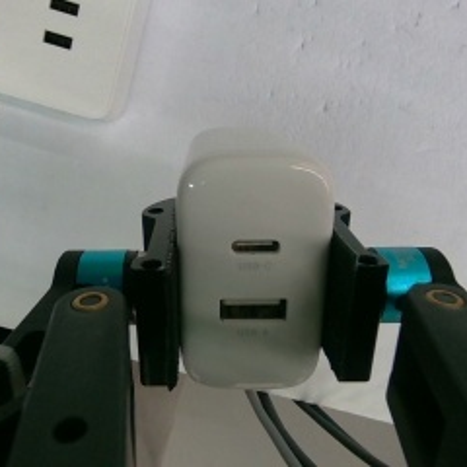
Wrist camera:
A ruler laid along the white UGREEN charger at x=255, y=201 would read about 62 millimeters.
